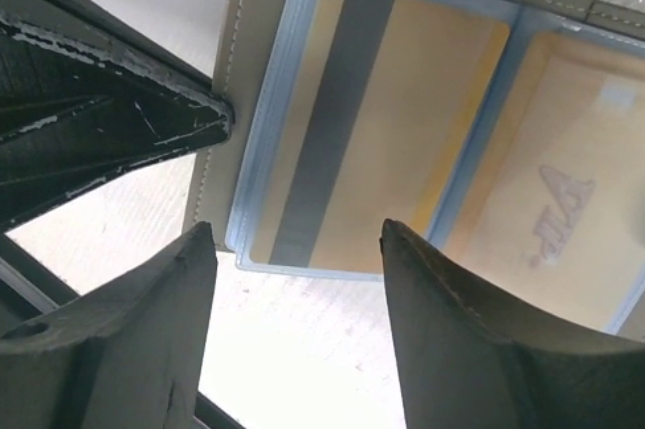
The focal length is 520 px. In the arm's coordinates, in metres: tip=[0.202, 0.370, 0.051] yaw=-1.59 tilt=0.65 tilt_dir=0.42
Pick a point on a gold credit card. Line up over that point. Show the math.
Gold credit card: pixel (607, 137)
Where the gripper would land: (309, 212)
Error right in the image ≈ 0.085 m
Error up in the image ≈ 0.023 m
Image right, in the arm's axes = (cos(yaw), sin(yaw)) = (cos(-1.59), sin(-1.59)) = (-0.019, -1.000)
Image up, in the arm's axes = (-sin(yaw), cos(yaw)) = (1.000, -0.019)
Move = error right × image right + error up × image up = 0.085 × (-0.019, -1.000) + 0.023 × (1.000, -0.019) = (0.021, -0.085) m
New position = tip + move = (0.202, 0.370) + (0.021, -0.085) = (0.223, 0.285) m
Length of the move = √(0.021² + (-0.085)²) = 0.088 m
Lined up to begin with (within 0.02 m)? 0.088 ≥ 0.02, so no
